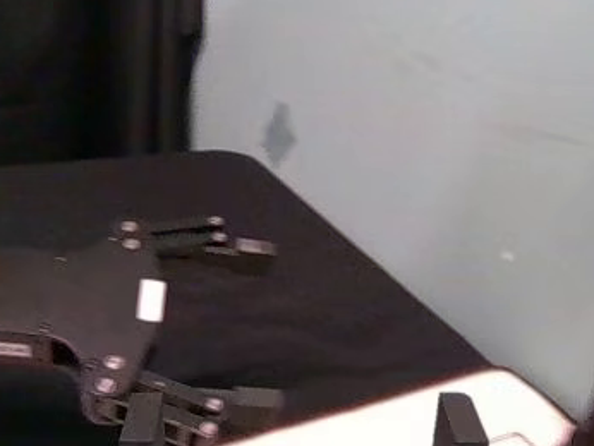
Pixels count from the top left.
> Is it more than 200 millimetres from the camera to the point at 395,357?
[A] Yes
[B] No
[A] Yes
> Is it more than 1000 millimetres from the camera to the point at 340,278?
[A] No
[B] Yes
[A] No
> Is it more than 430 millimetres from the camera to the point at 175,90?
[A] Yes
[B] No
[A] Yes
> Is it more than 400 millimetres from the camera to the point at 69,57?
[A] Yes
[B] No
[A] Yes
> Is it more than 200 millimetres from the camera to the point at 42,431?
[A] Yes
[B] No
[A] Yes
